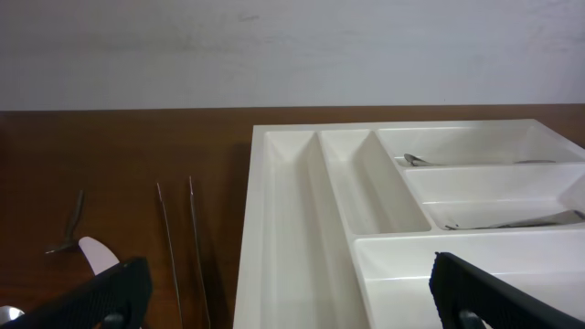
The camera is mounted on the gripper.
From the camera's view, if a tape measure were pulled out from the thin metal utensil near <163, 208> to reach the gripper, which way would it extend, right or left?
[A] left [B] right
B
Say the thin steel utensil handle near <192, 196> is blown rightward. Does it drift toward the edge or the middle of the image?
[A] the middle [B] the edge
A
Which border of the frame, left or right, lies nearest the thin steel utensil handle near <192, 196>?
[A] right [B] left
B
